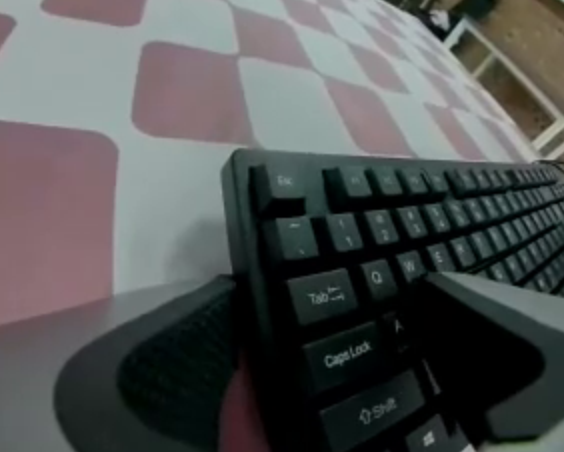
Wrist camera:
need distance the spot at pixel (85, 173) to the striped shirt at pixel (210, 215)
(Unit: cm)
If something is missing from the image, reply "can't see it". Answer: can't see it
